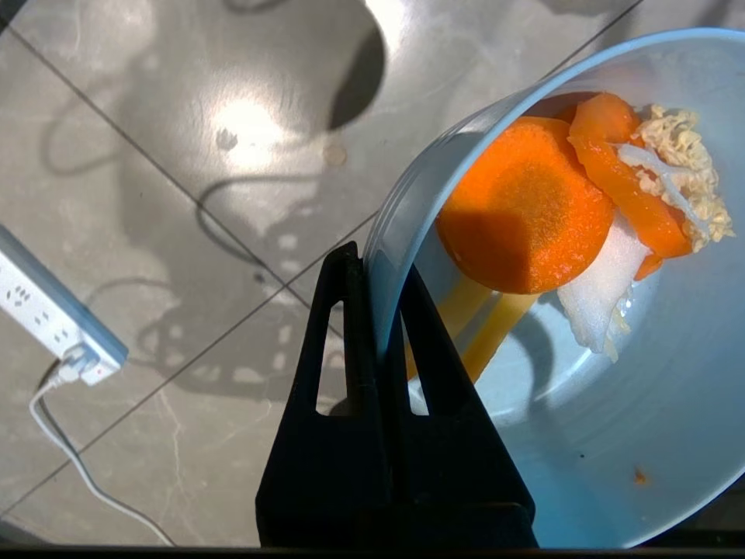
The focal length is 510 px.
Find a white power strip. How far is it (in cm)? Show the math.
Pixel: (7, 272)
Opposite edges: (24, 326), (63, 285)
Size in the image = √((63 − 24)² + (326 − 285)²) = 57 px
True size ≈ 6.4 cm
Distance = focal length × true size / size in the image = 510 × 6.4 / 57 = 57.3 cm
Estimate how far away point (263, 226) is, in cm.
57.4
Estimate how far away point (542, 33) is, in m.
0.489
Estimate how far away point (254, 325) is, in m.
0.637
